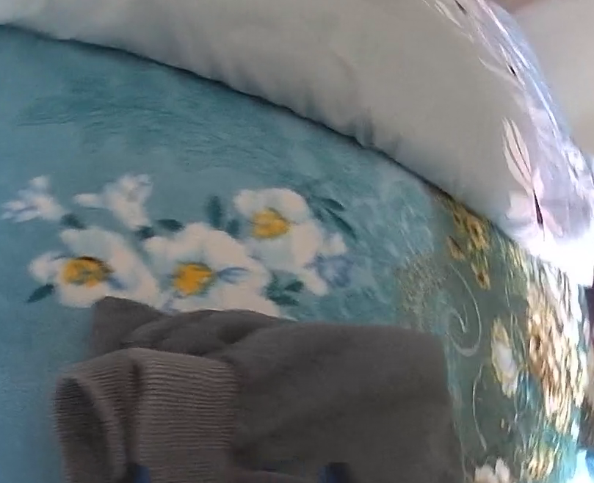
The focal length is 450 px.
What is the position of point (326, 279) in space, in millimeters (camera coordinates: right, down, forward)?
(22, 27, 331)

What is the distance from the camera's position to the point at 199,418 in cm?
16.3

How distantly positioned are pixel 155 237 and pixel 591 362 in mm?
889

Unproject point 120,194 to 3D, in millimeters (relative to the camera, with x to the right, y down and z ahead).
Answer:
(-102, -32, 252)

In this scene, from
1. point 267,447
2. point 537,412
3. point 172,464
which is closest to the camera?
point 172,464

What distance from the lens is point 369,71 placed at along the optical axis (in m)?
0.379

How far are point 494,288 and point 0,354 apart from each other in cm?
51.2

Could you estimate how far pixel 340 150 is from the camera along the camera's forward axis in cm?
40.1

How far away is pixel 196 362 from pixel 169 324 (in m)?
0.033

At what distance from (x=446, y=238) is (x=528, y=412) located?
0.812 ft

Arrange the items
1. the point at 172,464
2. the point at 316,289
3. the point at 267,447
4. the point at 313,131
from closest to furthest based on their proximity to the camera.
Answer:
the point at 172,464 → the point at 267,447 → the point at 316,289 → the point at 313,131

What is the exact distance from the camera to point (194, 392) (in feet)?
0.543

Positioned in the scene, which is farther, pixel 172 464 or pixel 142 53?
pixel 142 53

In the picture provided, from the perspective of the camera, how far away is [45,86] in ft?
0.800

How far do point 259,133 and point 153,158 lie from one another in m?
0.097

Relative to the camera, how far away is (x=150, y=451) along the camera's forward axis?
144mm

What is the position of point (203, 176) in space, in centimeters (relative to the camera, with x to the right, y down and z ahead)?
(-6.0, -4.5, 29.5)

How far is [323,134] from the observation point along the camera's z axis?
1.292 feet

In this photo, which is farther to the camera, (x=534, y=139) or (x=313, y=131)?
(x=534, y=139)

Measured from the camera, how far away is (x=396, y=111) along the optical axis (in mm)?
398

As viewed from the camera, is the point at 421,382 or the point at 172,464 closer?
the point at 172,464

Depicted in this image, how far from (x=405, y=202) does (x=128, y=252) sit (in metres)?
0.284

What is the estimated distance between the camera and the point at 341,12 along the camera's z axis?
39.0 cm
